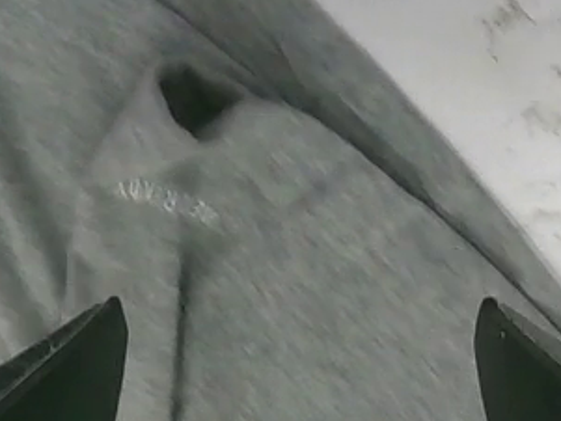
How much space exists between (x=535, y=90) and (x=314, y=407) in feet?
0.397

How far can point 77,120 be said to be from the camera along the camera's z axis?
8.73 inches

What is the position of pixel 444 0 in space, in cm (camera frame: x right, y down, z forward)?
(4.2, -5.3, 18.4)

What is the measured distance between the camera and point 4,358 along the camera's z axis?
0.262m

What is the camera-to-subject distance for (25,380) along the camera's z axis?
0.339ft

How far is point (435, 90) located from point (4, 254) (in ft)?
0.495

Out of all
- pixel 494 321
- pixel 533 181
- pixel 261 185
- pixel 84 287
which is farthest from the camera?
pixel 84 287

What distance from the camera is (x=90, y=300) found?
0.244 metres

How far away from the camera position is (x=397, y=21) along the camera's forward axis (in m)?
0.188

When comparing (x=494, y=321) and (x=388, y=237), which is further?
(x=388, y=237)

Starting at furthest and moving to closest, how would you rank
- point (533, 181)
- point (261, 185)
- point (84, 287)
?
point (84, 287) → point (261, 185) → point (533, 181)

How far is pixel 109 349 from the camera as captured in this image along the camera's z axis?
0.456 feet

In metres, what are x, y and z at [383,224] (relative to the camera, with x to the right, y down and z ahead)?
(0.030, 0.004, 0.208)

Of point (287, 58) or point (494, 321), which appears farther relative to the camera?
point (287, 58)

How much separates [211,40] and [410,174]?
0.218 ft

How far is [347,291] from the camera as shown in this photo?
0.219m

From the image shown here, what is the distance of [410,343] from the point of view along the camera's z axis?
220 mm

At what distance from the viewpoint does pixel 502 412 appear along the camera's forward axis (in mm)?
128

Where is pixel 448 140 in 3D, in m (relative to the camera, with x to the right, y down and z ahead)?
(0.045, -0.019, 0.196)

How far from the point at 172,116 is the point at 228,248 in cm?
4.3

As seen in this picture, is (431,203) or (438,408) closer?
(431,203)

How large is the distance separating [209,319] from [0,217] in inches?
3.01

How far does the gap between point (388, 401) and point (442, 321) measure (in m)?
0.034
